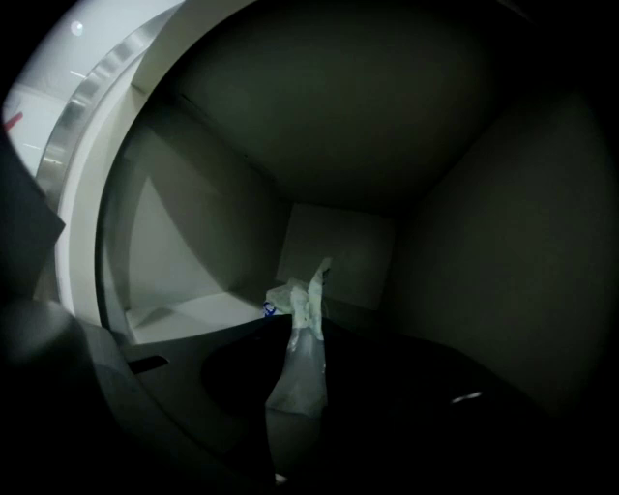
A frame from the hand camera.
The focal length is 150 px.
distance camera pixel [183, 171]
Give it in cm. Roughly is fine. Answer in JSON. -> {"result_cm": 13}
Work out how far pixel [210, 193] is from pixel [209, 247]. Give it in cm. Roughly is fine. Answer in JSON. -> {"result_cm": 8}
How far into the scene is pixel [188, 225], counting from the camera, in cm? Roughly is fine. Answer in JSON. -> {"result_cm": 15}
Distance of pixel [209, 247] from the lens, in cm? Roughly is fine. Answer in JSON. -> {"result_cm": 19}
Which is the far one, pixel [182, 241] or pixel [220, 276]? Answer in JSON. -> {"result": "pixel [220, 276]"}
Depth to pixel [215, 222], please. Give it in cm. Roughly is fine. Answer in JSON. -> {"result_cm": 19}
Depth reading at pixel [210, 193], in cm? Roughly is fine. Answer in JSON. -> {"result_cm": 17}
